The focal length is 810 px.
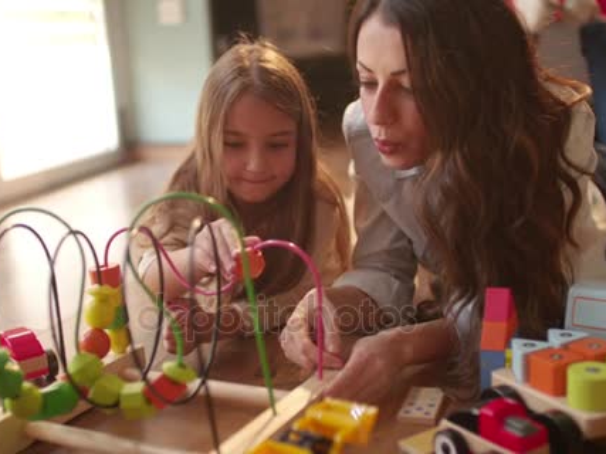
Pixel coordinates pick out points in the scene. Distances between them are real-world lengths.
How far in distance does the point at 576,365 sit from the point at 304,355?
301mm

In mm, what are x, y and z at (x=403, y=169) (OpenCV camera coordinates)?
(115, -66, 933)

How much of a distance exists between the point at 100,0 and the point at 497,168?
7.09ft

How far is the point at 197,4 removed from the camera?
2.72 metres

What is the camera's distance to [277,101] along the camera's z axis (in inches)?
41.1

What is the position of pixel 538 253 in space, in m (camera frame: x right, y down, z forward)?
(0.26, 0.03, 0.90)

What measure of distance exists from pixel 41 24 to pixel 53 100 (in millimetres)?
232

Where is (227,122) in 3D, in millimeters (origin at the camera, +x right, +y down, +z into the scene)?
(-96, -134, 1040)

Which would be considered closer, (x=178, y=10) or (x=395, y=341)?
(x=395, y=341)

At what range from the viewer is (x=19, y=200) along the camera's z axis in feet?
7.48

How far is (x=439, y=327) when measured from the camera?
3.03 ft

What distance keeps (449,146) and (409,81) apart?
83 mm

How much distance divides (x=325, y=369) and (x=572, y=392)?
27 centimetres

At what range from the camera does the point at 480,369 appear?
868 mm

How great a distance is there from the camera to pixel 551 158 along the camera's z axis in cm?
90

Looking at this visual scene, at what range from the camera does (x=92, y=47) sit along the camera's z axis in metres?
2.73

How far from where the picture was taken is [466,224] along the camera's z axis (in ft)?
2.94

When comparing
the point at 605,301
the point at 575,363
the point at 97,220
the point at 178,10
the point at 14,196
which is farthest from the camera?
the point at 178,10

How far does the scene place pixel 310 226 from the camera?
3.67ft

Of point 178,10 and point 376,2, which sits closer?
point 376,2

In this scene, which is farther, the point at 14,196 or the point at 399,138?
the point at 14,196

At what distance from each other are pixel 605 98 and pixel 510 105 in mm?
790

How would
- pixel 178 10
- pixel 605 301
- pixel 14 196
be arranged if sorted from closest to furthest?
pixel 605 301, pixel 14 196, pixel 178 10
